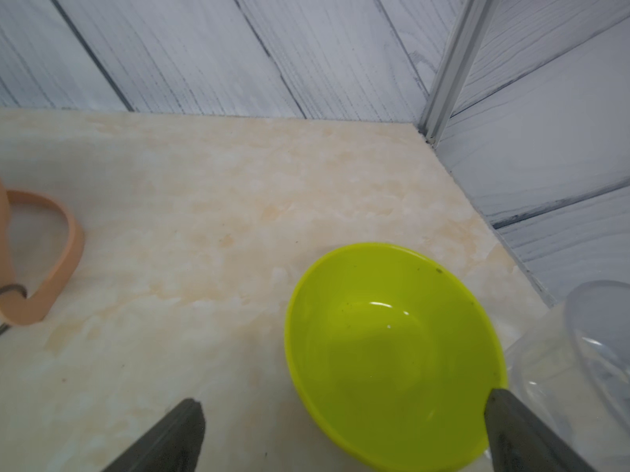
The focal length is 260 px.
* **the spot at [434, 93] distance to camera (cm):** 40.0
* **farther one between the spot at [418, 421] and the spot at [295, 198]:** spot at [295, 198]
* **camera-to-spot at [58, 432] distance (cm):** 13.4
